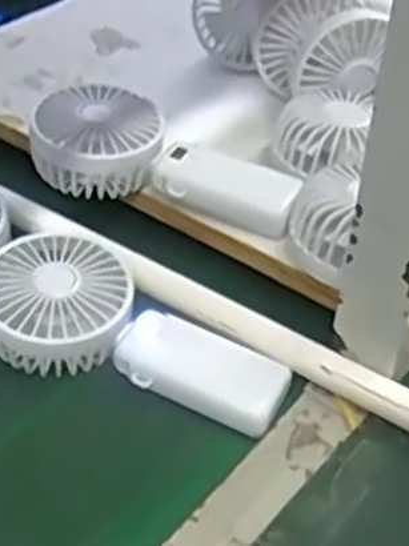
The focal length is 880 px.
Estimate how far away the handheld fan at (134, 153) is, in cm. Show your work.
Endpoints: (29, 127), (302, 185)
True size ≈ 18.2 cm
Apparent size = √((302 − 29)² + (185 − 127)²) = 279 px
Depth = focal length × true size / apparent size = 880 × 18.2 / 279 = 57.4 cm
